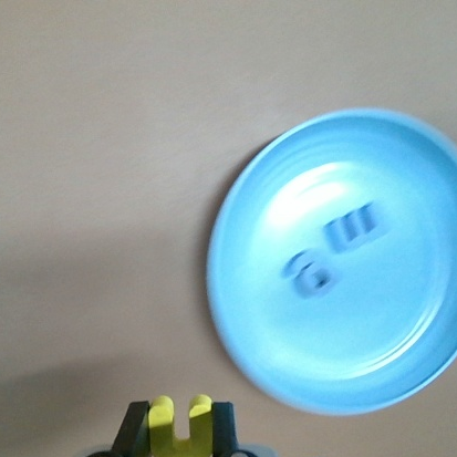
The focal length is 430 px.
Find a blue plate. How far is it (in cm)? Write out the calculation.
Position in the image: (351, 262)
Edge pixels: (350, 110), (350, 413)
Apparent span = 413 − 110 = 303 px
True span ≈ 19.7 cm
Distance = focal length × true span ÷ apparent span = 430 × 19.7 ÷ 303 = 28.0 cm
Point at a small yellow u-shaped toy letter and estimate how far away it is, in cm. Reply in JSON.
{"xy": [176, 453], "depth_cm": 15.1}
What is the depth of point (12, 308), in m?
0.27
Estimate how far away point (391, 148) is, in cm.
28.3
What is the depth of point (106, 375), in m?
0.28
